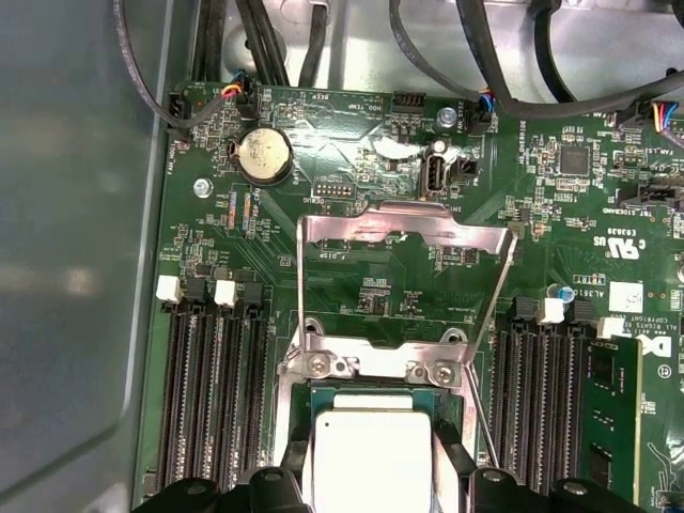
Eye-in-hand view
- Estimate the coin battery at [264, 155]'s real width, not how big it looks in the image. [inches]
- 1.0in
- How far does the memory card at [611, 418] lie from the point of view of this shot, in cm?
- 13.9cm
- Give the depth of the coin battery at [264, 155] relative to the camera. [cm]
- 16.3cm
